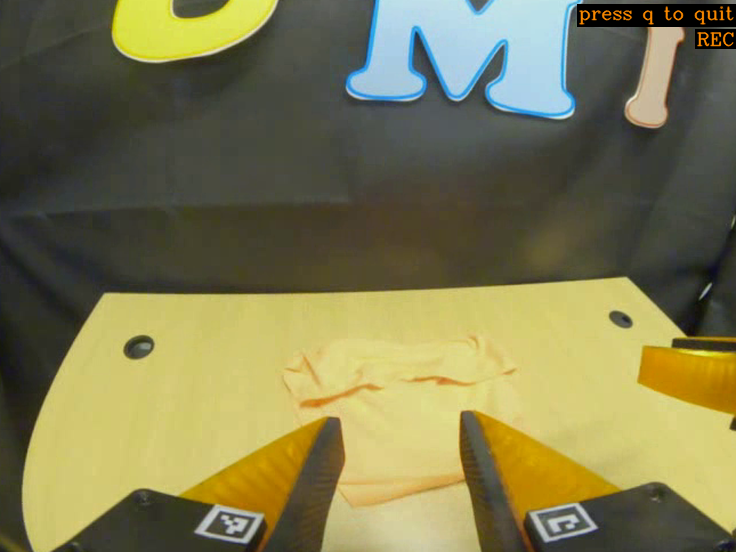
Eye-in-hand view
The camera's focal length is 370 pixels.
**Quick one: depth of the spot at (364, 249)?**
Looks like 36.8 cm.

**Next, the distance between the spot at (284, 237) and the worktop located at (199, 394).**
Best guess: 18.5 cm.

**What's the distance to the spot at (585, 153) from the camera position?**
Maybe 30.7 cm.

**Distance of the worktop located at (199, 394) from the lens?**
Looks like 27.2 cm.

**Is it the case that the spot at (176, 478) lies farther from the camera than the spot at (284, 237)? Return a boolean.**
False

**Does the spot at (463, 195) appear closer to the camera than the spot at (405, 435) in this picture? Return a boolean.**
False

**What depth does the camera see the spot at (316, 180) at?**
It's roughly 31.8 cm from the lens.

